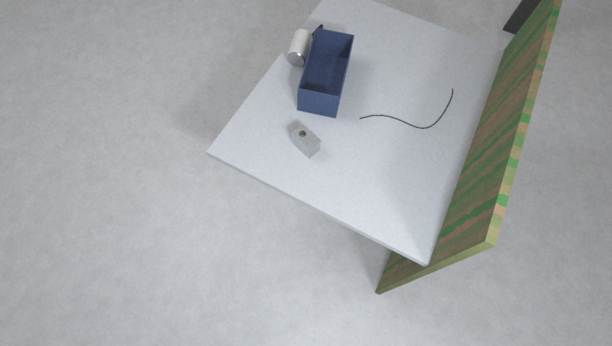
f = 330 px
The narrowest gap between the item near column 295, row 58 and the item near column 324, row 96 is 1.5 cm.
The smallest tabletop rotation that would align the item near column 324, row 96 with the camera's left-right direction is 77°.
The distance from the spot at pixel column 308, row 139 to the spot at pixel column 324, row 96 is 14.1 cm.
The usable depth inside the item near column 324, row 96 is 10.4 cm.
